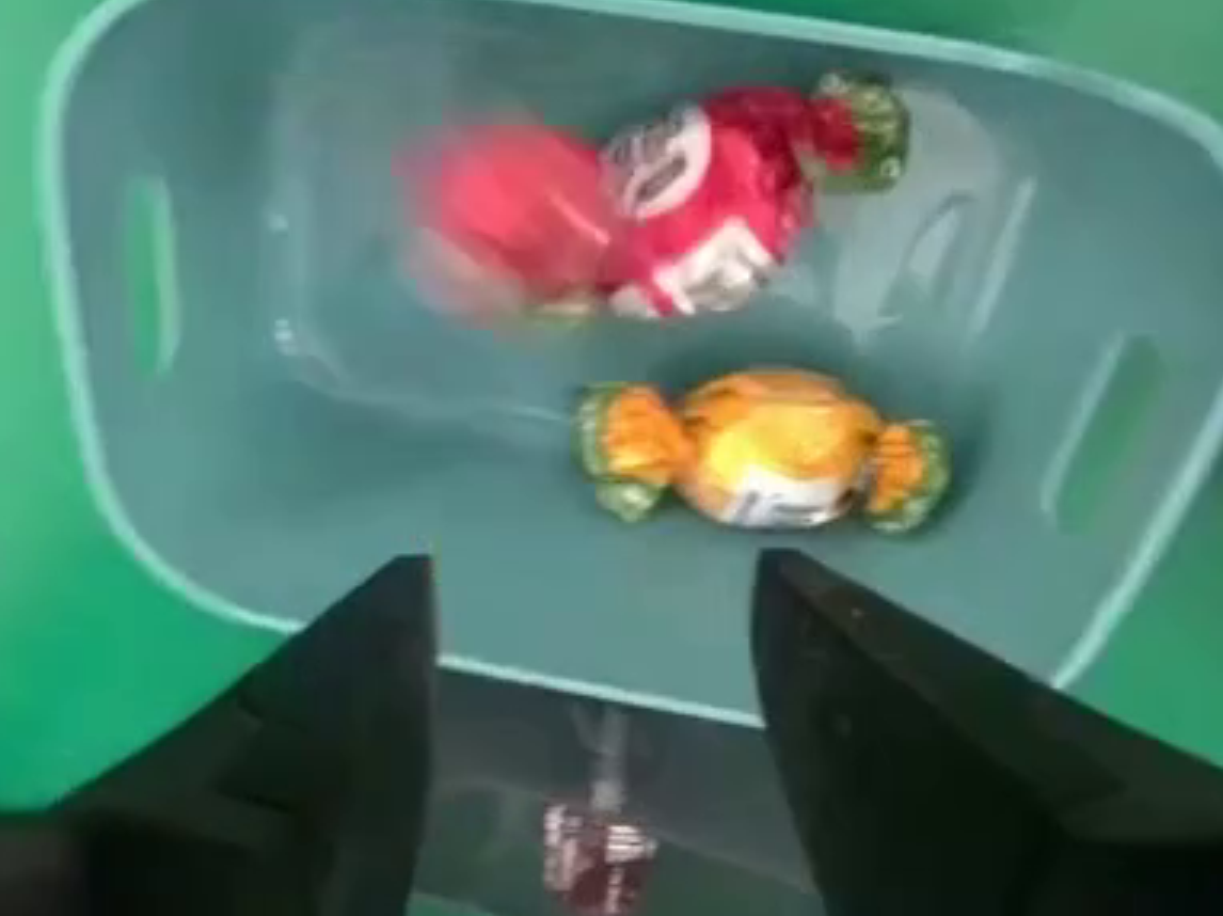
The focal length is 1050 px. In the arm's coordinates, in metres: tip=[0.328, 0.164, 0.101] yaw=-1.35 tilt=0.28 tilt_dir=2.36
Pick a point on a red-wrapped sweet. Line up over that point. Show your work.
Red-wrapped sweet: at (661, 184)
Where the gripper would land: (664, 330)
Gap right in the picture ≈ -0.003 m
Gap up in the picture ≈ 0.024 m
Picture right, in the arm's axes = (cos(yaw), sin(yaw)) = (cos(-1.35), sin(-1.35)) = (0.219, -0.976)
Picture up, in the arm's axes = (-sin(yaw), cos(yaw)) = (0.976, 0.219)
Move = gap right × picture right + gap up × picture up = -0.003 × (0.219, -0.976) + 0.024 × (0.976, 0.219) = (0.023, 0.008) m
New position = tip + move = (0.328, 0.164) + (0.023, 0.008) = (0.351, 0.172) m
Distance to move = √(0.023² + 0.008²) = 0.024 m
Already lined up (within 0.02 m)? 0.024 ≥ 0.02, so no
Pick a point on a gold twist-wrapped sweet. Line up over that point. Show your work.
Gold twist-wrapped sweet: at (763, 446)
Where the gripper would land: (664, 330)
Gap right in the picture ≈ 0.019 m
Gap up in the picture ≈ -0.020 m
Picture right, in the arm's axes = (cos(yaw), sin(yaw)) = (cos(-1.35), sin(-1.35)) = (0.219, -0.976)
Picture up, in the arm's axes = (-sin(yaw), cos(yaw)) = (0.976, 0.219)
Move = gap right × picture right + gap up × picture up = 0.019 × (0.219, -0.976) + (-0.020) × (0.976, 0.219) = (-0.015, -0.023) m
New position = tip + move = (0.328, 0.164) + (-0.015, -0.023) = (0.313, 0.141) m
Distance to move = √((-0.015)² + (-0.023)²) = 0.027 m
Already lined up (within 0.02 m)? 0.027 ≥ 0.02, so no
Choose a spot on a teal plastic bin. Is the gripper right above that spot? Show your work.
Teal plastic bin: at (238, 94)
Where the gripper would land: (664, 330)
Gap right in the picture ≈ -0.072 m
Gap up in the picture ≈ 0.035 m
Picture right, in the arm's axes = (cos(yaw), sin(yaw)) = (cos(-1.35), sin(-1.35)) = (0.219, -0.976)
Picture up, in the arm's axes = (-sin(yaw), cos(yaw)) = (0.976, 0.219)
Move = gap right × picture right + gap up × picture up = -0.072 × (0.219, -0.976) + 0.035 × (0.976, 0.219) = (0.018, 0.078) m
New position = tip + move = (0.328, 0.164) + (0.018, 0.078) = (0.346, 0.242) m
Distance to move = √(0.018² + 0.078²) = 0.080 m
Lined up (within 0.02 m)? 0.080 ≥ 0.02, so no
